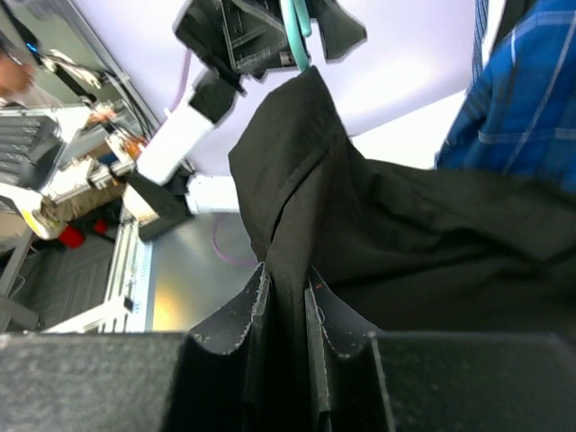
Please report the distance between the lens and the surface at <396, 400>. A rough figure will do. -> approx. 30 mm
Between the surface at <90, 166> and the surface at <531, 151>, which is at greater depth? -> the surface at <90, 166>
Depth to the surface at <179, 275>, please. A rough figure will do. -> approx. 841 mm
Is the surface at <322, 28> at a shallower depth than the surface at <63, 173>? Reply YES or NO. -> YES
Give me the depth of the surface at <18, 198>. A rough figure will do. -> approx. 1535 mm
